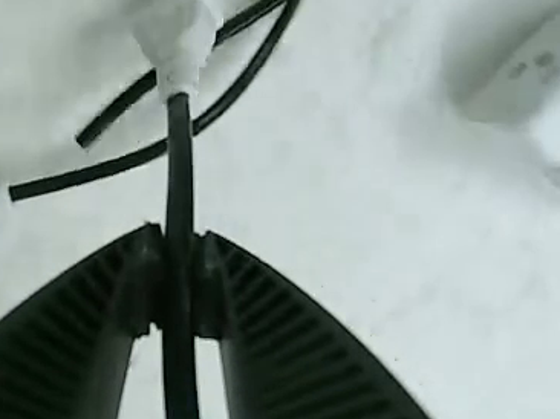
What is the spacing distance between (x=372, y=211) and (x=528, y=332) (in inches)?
2.76

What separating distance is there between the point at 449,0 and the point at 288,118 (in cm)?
6.0

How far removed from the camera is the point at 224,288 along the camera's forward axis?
11.8cm

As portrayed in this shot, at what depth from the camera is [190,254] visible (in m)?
0.135

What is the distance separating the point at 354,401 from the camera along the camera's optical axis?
9.4 centimetres

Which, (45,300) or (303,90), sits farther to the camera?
(303,90)

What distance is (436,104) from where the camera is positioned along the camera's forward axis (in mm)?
227

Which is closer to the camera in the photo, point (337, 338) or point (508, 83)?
point (337, 338)

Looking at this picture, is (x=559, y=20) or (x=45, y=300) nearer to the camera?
(x=45, y=300)

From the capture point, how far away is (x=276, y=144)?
0.224 m

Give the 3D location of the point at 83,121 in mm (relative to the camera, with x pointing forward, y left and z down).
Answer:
(213, 62, -28)

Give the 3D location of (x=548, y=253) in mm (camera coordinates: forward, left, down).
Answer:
(247, -88, 14)

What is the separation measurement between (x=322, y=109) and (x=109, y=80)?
0.068 meters

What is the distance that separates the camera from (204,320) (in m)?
0.125

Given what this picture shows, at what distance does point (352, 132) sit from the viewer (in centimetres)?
22.6

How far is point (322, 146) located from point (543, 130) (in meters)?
0.064

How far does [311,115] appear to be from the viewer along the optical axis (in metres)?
0.223

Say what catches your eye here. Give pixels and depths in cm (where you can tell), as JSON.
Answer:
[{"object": "thin black cord", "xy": [178, 167]}, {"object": "small white plug", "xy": [178, 45], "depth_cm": 17.1}]
